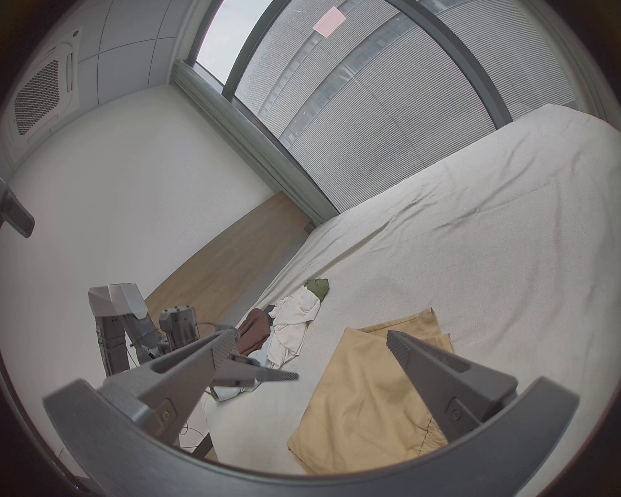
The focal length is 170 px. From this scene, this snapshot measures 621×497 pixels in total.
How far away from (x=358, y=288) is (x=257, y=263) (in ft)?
2.759

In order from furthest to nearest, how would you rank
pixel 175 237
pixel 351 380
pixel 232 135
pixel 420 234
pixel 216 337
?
pixel 232 135 > pixel 175 237 > pixel 420 234 > pixel 351 380 > pixel 216 337

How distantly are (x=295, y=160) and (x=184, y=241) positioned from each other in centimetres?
107.2

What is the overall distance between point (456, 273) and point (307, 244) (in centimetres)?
103.8

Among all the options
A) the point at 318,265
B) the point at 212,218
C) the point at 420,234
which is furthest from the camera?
the point at 212,218

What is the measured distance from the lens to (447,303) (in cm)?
22.3

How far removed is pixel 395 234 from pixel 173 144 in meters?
1.724

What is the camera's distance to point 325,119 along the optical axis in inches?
40.31

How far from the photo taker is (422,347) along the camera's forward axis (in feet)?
0.197

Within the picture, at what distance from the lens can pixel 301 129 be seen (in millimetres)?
1156

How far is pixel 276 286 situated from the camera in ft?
3.230

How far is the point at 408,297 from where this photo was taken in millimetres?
299

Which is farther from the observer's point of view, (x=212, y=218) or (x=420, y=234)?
(x=212, y=218)

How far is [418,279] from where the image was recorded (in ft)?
1.025

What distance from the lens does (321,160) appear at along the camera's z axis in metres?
1.248

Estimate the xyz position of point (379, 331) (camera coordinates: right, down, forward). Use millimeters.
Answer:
(132, 154, 282)

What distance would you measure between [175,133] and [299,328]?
70.86 inches

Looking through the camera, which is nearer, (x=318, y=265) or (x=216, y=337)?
(x=216, y=337)

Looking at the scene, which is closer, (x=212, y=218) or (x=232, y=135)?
(x=212, y=218)

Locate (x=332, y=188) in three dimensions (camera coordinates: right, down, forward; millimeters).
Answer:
(190, -508, 1358)

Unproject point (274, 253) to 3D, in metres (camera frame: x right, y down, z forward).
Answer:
(-0.260, 0.033, 1.222)

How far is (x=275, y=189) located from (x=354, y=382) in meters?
1.515

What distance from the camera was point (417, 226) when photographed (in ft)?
1.492
